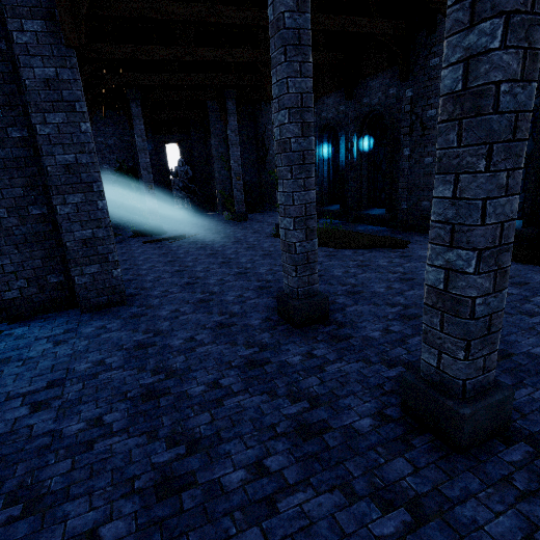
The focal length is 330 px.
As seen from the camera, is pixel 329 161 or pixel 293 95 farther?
pixel 329 161

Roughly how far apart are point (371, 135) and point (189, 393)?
44.8 feet

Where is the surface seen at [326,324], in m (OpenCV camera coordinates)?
(1.00, 0.98, 6.03)

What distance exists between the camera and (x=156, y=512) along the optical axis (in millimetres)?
2774

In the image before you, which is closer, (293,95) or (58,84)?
(293,95)

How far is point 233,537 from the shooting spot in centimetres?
257

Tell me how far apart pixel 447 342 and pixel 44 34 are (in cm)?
816

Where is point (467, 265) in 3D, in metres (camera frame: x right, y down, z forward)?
(1.64, -0.04, 2.89)

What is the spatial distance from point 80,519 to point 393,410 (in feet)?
10.7

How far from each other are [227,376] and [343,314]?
272 centimetres

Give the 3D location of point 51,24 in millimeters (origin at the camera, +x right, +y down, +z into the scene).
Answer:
(-4054, -4544, 5944)

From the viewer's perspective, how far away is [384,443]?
3400 millimetres

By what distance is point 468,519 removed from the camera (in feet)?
8.73

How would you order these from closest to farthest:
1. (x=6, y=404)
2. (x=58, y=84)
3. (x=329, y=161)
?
(x=6, y=404)
(x=58, y=84)
(x=329, y=161)

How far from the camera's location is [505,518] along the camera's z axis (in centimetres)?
266

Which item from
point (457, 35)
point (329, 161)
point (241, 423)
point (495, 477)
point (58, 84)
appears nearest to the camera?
point (457, 35)

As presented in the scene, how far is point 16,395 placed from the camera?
4516mm

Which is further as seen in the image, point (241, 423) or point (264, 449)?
point (241, 423)

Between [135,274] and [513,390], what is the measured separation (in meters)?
9.49

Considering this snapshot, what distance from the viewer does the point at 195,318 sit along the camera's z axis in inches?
262

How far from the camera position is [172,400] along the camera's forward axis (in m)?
4.20

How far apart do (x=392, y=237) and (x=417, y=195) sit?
2.25m

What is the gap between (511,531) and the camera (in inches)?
101
